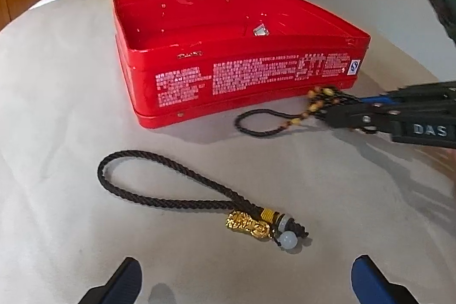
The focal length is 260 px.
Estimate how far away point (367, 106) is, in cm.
17.3
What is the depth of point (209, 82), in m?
0.190
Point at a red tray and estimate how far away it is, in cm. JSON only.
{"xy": [197, 52], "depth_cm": 16.5}
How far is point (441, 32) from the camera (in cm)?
71.4
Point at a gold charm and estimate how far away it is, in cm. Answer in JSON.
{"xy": [238, 221], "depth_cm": 15.3}
